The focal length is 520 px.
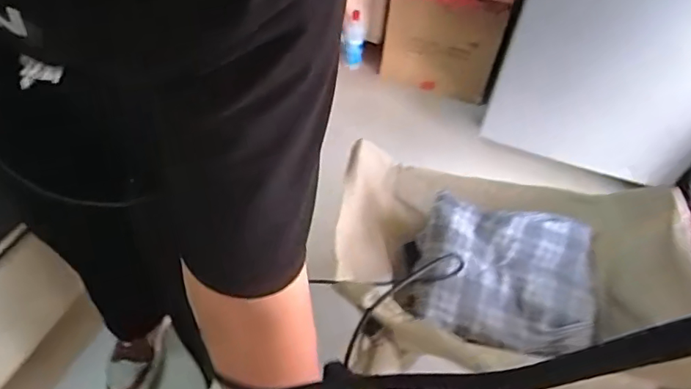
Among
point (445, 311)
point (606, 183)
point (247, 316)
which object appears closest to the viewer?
point (247, 316)

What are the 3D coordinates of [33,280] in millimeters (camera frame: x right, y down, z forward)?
(-624, 171, 1032)

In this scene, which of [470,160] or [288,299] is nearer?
[288,299]

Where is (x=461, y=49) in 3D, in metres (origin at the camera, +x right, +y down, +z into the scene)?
(0.380, -0.478, 1.724)

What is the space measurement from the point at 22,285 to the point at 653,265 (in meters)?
1.20

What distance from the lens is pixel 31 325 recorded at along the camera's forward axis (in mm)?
1097

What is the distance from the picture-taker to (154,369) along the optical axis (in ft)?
3.74

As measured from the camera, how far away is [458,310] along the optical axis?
2.792ft

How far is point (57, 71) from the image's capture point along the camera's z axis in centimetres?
53.0

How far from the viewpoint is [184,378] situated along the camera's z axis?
43.20 inches

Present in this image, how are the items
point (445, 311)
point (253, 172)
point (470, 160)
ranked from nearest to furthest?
point (253, 172) → point (445, 311) → point (470, 160)

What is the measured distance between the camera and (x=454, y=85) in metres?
1.82

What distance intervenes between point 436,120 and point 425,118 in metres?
0.05

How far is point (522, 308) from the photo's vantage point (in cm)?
88.6

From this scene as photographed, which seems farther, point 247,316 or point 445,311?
point 445,311

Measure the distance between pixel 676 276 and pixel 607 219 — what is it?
0.564ft

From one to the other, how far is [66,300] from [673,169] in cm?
167.6

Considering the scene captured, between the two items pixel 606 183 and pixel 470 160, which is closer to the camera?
pixel 606 183

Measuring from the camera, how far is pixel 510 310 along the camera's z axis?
0.88 meters

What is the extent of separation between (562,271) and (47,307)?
1046mm

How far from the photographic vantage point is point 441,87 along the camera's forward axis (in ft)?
6.08

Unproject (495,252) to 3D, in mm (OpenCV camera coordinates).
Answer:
(266, 103, 939)

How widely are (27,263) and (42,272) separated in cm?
6.0
